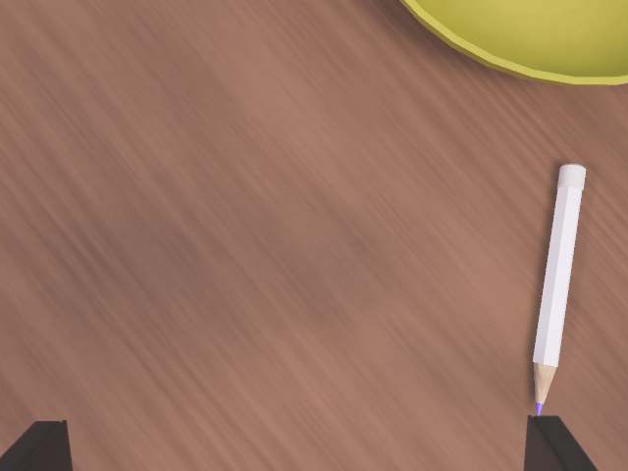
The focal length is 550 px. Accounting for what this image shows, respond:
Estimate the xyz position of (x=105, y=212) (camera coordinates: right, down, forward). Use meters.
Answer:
(-0.091, -0.010, 0.247)

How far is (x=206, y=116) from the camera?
0.25 metres

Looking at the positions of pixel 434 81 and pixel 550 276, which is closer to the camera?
pixel 550 276

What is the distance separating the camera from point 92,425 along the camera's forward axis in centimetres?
23.4

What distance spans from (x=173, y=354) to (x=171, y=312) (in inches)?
0.70

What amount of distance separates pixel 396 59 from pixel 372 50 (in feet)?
0.04

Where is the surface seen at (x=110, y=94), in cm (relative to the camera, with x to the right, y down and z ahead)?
(-9.1, -6.4, 25.6)

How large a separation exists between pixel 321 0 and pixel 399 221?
111 mm

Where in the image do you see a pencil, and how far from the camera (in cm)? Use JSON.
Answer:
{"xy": [556, 279], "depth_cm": 23.0}

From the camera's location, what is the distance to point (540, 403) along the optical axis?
226 mm

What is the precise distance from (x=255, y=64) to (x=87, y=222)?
103mm

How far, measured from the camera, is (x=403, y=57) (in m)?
0.26

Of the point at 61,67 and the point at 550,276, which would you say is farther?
the point at 61,67

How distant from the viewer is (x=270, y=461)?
0.757 feet

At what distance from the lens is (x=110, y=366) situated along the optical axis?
0.24m

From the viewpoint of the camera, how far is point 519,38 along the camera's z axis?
0.25 meters

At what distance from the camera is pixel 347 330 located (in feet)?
0.78
